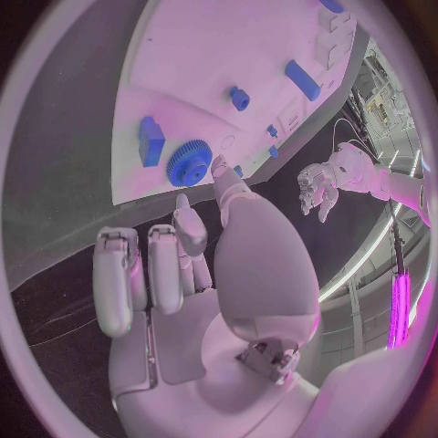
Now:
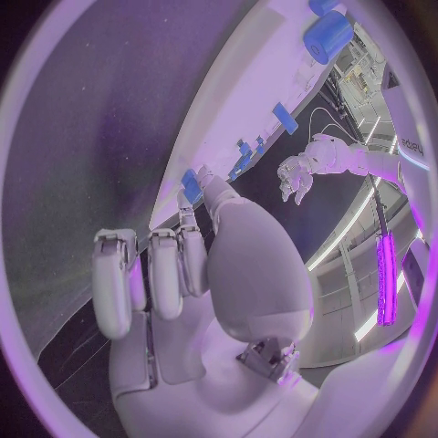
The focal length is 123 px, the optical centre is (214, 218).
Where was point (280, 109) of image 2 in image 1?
[296, 69]
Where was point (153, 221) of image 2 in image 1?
[117, 187]
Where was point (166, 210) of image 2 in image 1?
[136, 178]
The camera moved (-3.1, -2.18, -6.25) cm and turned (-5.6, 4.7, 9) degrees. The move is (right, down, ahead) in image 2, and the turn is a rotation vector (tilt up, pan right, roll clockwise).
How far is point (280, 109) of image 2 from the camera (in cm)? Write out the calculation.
Match in image 1: (296, 69)
Lens distortion: too large to triangulate
Depth ≈ 12.3 cm
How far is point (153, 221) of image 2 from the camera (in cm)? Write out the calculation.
Match in image 1: (117, 187)
Lens distortion: too large to triangulate
Depth ≈ 15.6 cm
